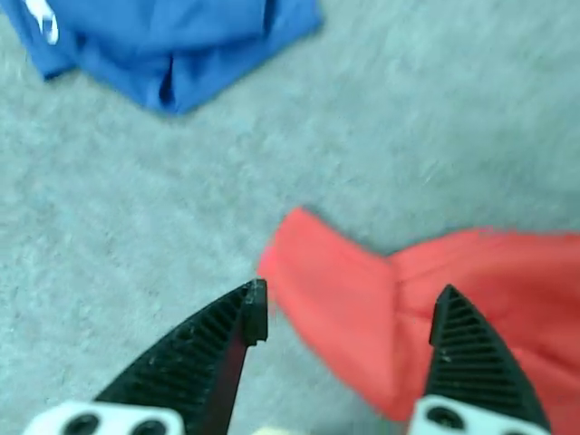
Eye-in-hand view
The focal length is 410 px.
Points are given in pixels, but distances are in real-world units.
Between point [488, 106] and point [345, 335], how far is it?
16.6 cm

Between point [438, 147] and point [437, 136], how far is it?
0.7 cm

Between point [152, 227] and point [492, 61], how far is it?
23.7 cm

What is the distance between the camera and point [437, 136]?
The camera is 25.9 cm from point [437, 136].

